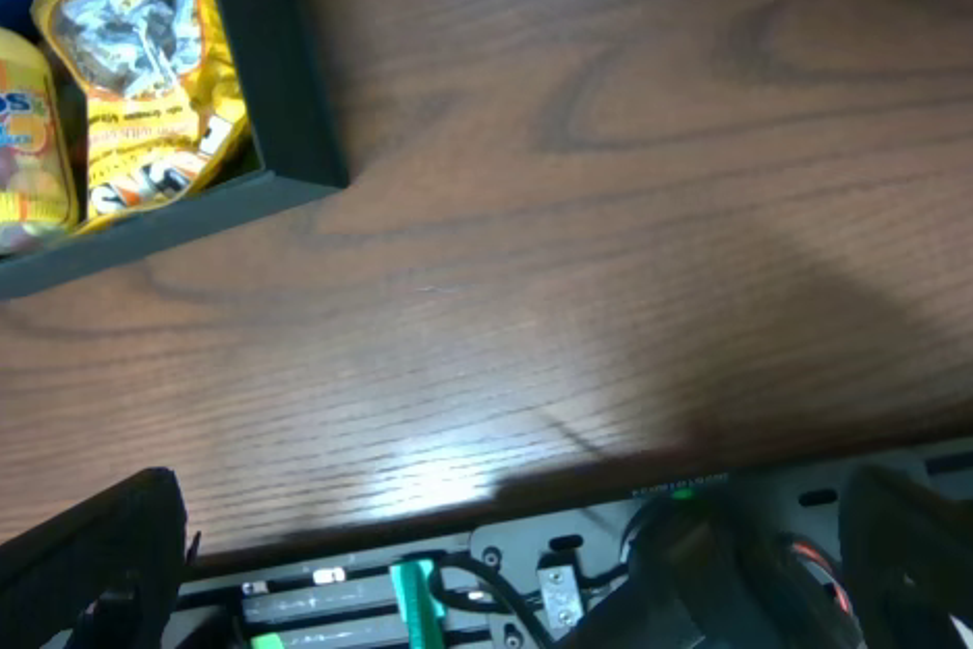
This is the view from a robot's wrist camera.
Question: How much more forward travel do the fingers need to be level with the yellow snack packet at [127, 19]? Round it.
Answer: 10 inches

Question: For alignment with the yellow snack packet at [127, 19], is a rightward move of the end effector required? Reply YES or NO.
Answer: NO

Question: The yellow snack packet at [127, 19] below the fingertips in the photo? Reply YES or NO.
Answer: NO

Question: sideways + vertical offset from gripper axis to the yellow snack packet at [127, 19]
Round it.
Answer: 7 inches left, 2 inches up

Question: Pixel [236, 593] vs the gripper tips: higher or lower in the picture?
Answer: lower

